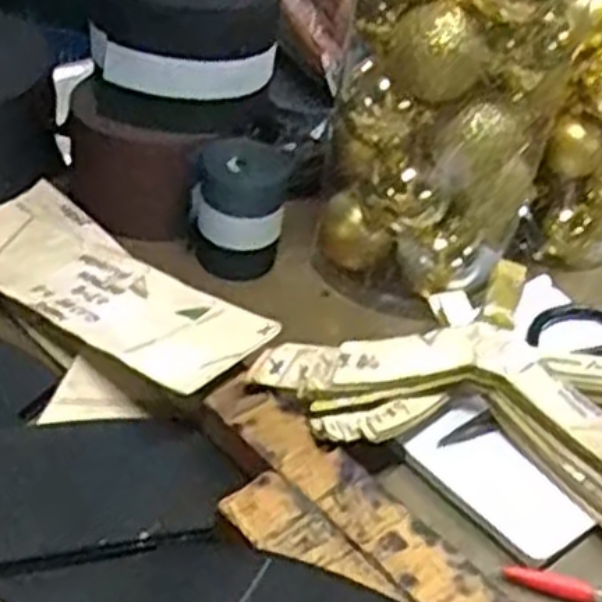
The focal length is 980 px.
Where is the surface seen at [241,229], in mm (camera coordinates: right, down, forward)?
(-40, -49, 662)

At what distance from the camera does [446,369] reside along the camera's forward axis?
1.835 feet

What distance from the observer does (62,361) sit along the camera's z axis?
1.882ft

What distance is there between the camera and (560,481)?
545 millimetres

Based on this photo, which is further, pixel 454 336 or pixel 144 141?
pixel 144 141

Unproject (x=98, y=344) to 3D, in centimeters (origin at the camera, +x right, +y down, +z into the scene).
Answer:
(-11.8, 2.5, 55.9)

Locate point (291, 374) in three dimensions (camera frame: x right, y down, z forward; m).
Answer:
(-0.005, 0.040, 0.536)

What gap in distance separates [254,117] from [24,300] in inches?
8.47

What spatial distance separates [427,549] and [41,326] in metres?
0.274

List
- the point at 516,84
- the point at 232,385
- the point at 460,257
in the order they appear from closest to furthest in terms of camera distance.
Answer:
the point at 232,385 → the point at 516,84 → the point at 460,257

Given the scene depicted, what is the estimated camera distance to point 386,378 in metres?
0.545

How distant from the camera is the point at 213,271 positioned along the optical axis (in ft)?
2.251

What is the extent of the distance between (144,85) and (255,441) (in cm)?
28.1

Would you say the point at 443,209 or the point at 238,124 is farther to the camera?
the point at 238,124

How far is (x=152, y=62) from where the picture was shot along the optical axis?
654 mm

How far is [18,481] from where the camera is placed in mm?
486

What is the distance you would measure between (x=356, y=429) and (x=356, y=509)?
0.056m

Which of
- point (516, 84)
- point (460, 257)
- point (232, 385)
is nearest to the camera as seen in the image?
point (232, 385)

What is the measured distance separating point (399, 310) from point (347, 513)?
0.748 feet

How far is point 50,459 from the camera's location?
19.61 inches

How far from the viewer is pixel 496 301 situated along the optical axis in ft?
1.903

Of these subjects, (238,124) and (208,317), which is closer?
(208,317)

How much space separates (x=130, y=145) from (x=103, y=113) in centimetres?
3.1
